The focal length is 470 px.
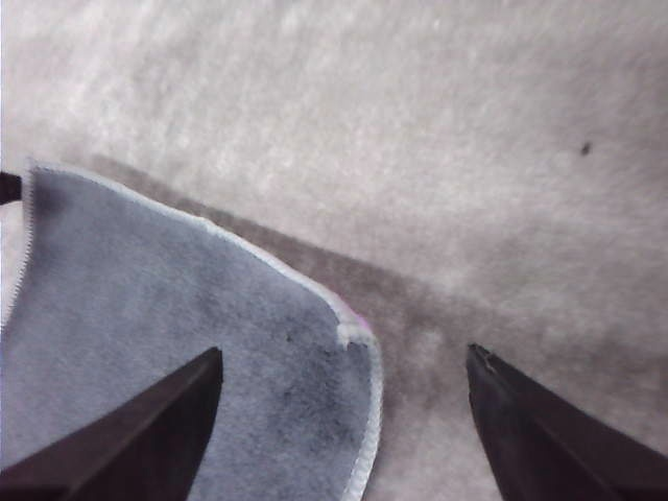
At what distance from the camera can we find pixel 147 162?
10.34 inches

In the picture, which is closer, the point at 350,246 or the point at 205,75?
the point at 350,246

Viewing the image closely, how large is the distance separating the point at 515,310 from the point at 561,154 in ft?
0.168

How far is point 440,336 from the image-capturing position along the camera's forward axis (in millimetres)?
151

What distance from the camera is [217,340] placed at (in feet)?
0.651

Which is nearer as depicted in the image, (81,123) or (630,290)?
(630,290)

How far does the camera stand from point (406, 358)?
15.5 centimetres

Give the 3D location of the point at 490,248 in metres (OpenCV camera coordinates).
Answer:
(0.047, 0.000, 0.151)

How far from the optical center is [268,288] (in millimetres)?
192

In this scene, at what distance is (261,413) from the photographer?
0.581 ft

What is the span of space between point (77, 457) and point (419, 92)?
0.524 feet

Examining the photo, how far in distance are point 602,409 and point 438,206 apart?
7.8 centimetres

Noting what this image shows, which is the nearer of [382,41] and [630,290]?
[630,290]

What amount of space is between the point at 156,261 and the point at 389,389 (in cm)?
13.9

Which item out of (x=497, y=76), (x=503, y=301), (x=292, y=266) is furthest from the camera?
(x=292, y=266)

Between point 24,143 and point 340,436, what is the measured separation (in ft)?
1.099

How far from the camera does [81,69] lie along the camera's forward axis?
13.24 inches

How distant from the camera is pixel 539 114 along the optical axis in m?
0.156

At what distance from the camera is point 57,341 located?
0.842 feet

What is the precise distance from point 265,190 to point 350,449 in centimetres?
11.3

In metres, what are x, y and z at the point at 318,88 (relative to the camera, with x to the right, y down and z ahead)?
(-0.011, -0.072, 0.211)

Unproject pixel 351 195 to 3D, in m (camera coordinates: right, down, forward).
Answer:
(0.003, -0.021, 0.185)

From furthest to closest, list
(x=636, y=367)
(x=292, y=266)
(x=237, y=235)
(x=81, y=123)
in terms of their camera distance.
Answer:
(x=81, y=123)
(x=237, y=235)
(x=292, y=266)
(x=636, y=367)
